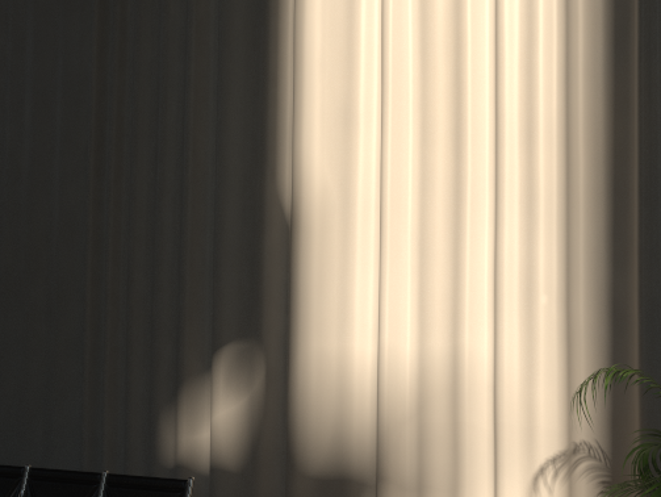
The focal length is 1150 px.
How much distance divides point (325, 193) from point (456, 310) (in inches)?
42.3

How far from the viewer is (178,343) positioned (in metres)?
7.00

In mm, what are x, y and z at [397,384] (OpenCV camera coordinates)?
(359, 736, 6243)

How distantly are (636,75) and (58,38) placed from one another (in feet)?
12.9

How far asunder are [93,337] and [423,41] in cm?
280

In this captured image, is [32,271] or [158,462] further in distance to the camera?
[32,271]

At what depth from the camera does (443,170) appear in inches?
248

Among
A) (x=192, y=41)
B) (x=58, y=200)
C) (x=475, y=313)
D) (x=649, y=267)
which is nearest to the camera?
(x=649, y=267)

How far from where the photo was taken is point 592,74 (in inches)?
233

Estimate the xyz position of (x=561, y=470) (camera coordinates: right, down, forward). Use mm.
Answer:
(1150, 1108, 5807)

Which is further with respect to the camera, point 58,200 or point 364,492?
point 58,200

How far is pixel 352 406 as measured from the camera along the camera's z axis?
251 inches

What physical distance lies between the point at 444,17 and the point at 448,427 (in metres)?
2.20

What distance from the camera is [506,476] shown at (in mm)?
5872

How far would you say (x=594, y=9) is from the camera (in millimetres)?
5961

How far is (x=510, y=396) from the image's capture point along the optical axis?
233 inches

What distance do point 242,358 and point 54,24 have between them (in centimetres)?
277

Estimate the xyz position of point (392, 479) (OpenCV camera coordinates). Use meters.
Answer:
(0.33, 1.24, 6.17)

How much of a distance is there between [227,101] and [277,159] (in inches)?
19.5

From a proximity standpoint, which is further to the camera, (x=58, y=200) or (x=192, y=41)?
(x=58, y=200)

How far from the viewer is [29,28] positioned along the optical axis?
7.94 m

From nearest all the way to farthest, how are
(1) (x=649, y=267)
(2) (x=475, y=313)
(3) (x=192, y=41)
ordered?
(1) (x=649, y=267), (2) (x=475, y=313), (3) (x=192, y=41)

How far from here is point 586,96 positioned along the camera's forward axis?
5.90 m
